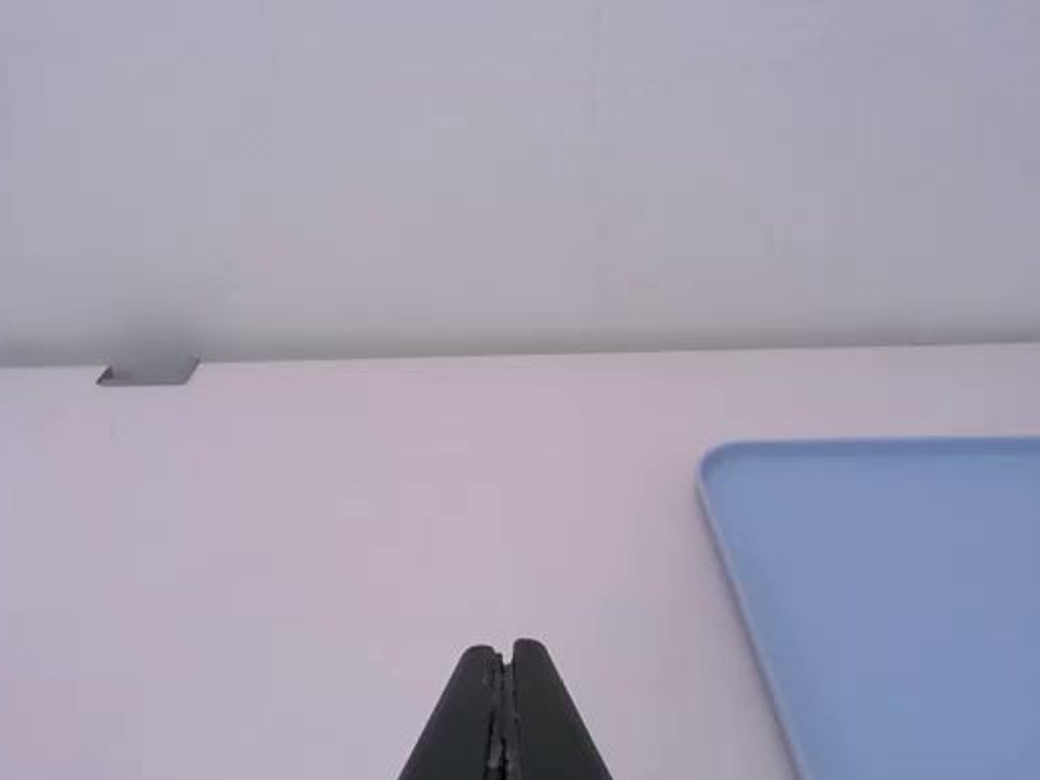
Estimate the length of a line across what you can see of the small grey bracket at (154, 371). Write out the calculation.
Physical span ≈ 6.6 cm
Edge pixels: (104, 371), (193, 371)
Span in the image = 193 − 104 = 89 px
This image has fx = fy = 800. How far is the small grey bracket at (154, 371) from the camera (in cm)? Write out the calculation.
Distance = focal length × physical span ÷ span in the image = 800 × 6.6 ÷ 89 = 59.3 cm
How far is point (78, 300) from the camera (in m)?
0.578
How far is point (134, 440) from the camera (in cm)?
49.4
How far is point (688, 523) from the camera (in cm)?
42.0
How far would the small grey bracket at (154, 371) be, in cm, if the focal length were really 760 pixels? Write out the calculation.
Distance = focal length × physical span ÷ span in the image = 760 × 6.6 ÷ 89 = 56.4 cm
